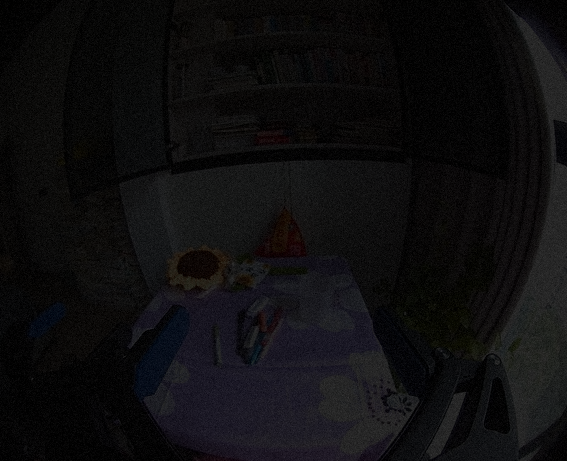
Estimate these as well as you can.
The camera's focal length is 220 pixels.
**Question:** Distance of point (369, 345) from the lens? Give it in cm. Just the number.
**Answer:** 38.6

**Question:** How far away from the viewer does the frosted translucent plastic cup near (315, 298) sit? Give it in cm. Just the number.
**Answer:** 42.9

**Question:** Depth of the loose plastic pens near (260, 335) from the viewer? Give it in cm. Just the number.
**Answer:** 42.8

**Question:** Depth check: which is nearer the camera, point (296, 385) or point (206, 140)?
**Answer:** point (296, 385)

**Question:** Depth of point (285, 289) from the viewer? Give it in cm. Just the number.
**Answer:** 58.7

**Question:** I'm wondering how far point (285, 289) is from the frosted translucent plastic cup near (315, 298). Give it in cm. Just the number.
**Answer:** 16.9

